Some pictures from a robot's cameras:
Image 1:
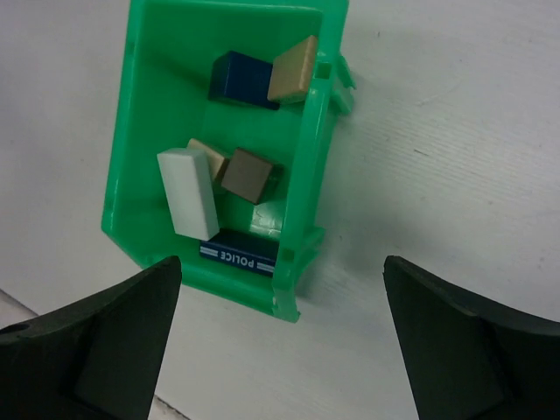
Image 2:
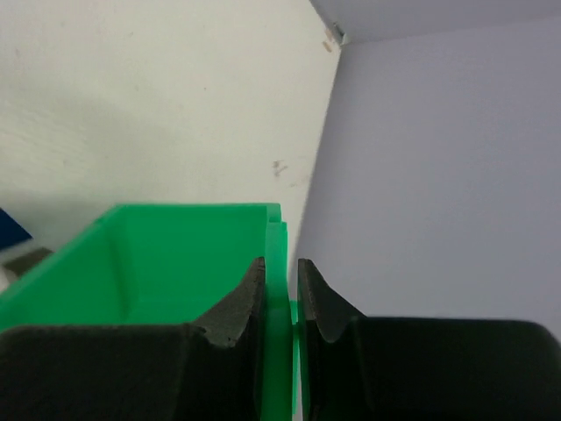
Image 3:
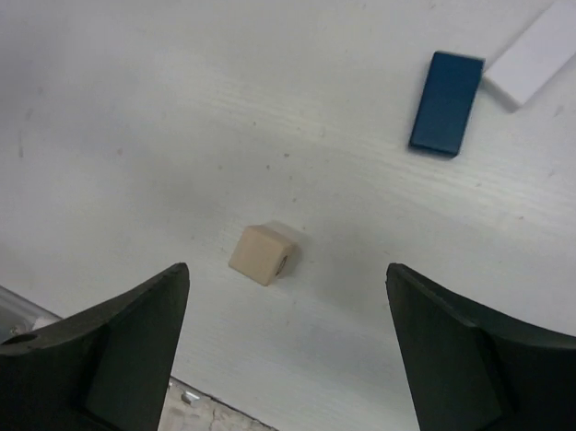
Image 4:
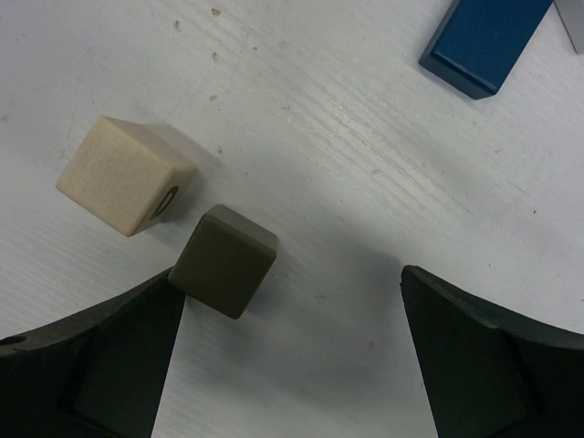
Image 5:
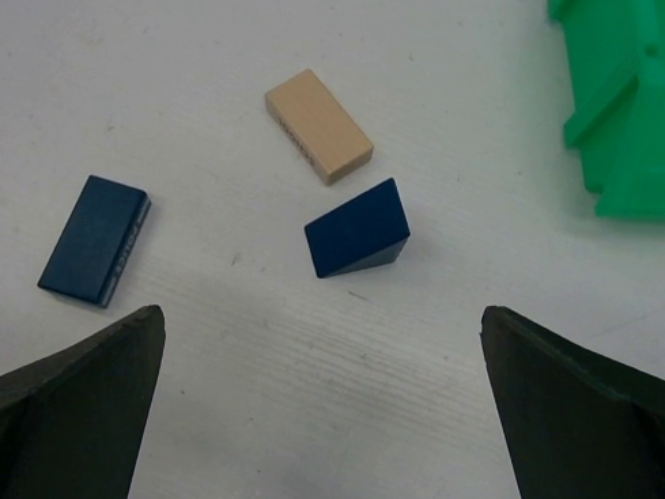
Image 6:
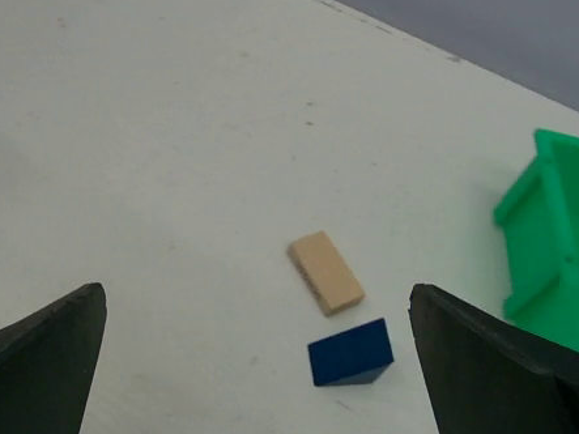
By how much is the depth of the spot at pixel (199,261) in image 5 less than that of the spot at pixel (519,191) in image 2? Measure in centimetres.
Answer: 20.4 cm.
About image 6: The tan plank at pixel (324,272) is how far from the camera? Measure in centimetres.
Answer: About 36.1 cm.
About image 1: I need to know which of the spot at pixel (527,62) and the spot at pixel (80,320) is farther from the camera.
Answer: The spot at pixel (527,62).
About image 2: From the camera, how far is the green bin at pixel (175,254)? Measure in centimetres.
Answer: About 23.8 cm.
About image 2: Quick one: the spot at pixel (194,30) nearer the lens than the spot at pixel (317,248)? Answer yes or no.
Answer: Yes.
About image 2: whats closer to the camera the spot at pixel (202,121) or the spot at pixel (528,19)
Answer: The spot at pixel (202,121).
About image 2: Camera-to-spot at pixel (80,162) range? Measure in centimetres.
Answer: About 27.2 cm.
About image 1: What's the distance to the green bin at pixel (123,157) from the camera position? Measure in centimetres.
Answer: About 20.4 cm.
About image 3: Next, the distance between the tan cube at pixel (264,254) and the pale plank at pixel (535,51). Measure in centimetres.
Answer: About 20.1 cm.
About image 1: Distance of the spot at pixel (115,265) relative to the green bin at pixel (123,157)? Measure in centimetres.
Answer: About 12.1 cm.
